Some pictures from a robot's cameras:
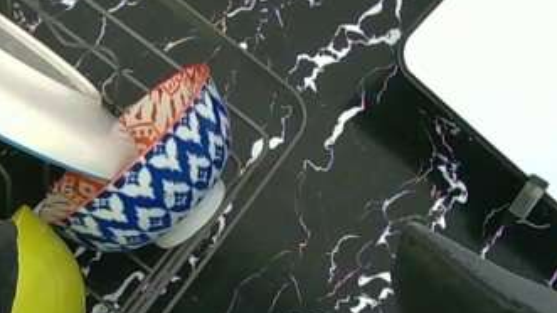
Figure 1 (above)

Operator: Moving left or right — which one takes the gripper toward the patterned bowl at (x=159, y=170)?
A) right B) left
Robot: B)
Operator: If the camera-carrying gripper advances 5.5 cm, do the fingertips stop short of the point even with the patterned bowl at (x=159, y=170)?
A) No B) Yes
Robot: B)
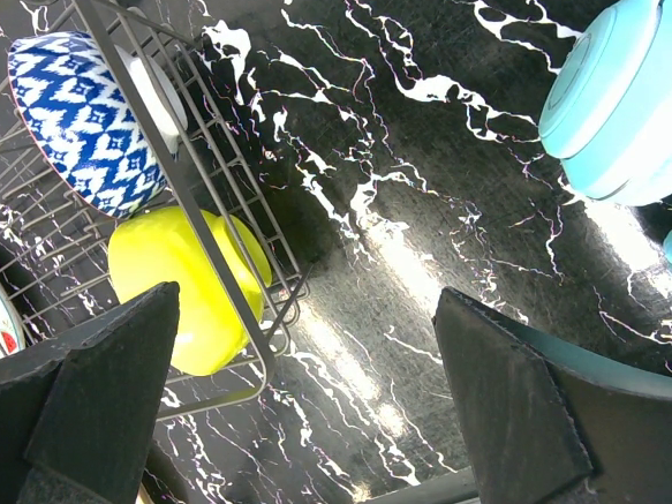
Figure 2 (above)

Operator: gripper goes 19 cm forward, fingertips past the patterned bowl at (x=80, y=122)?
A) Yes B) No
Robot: A)
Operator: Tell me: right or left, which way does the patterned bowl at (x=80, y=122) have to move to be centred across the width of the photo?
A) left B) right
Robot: B)
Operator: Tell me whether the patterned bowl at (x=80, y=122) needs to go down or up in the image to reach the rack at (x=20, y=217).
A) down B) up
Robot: A)
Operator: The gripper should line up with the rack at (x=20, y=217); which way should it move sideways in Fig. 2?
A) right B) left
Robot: B)
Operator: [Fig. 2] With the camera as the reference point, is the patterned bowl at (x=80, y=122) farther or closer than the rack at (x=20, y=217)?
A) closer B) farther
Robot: A)
